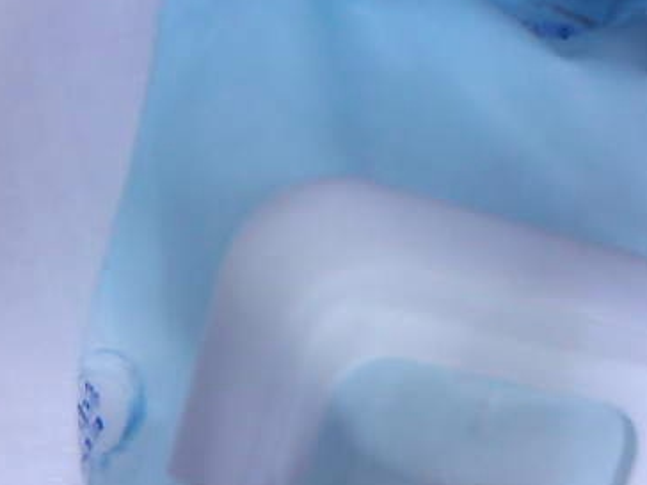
What's the depth to point (112, 294)? 16.5 centimeters
Under 7 centimeters from the camera, point (148, 231)? No
What is the true 3D distance from point (18, 246) to point (96, 31)? 4.8 centimeters
What depth does the camera see point (48, 50) at? 16.3 centimeters
